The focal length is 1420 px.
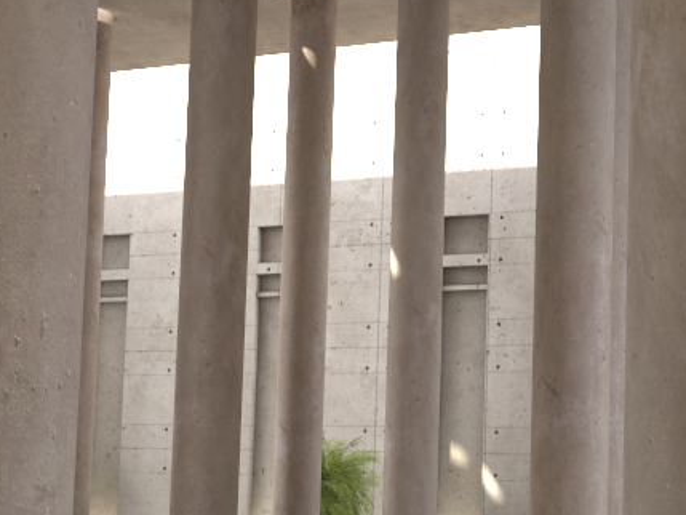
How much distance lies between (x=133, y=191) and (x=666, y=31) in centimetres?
2372

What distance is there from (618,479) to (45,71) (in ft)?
32.2

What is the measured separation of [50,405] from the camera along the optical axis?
7592mm

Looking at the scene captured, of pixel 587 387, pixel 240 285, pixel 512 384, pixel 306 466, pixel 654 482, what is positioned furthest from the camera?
pixel 512 384

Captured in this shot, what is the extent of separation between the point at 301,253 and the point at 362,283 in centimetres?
526

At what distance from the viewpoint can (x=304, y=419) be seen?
23.4 m

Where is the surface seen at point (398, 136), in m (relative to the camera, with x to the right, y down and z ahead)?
(0.85, -1.80, 21.61)

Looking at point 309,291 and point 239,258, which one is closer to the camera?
point 239,258

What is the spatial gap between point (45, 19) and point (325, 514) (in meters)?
19.7

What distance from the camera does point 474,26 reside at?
88.1 feet

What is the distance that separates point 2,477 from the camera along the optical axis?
740cm

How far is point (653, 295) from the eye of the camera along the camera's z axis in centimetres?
867

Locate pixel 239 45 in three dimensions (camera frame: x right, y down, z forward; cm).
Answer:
(-123, -250, 1720)

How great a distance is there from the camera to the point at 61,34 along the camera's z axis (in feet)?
26.0

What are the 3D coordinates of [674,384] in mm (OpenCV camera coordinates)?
(1999, 767, 8492)

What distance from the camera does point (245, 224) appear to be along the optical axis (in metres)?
17.0

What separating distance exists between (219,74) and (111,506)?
52.9ft

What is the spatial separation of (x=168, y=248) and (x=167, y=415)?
3.63 m

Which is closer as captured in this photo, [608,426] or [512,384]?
[608,426]

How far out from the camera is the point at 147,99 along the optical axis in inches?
1257

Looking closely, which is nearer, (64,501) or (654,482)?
(64,501)

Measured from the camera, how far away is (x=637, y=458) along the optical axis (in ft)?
28.2

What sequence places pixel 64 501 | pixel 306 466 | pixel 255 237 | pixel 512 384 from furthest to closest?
1. pixel 255 237
2. pixel 512 384
3. pixel 306 466
4. pixel 64 501
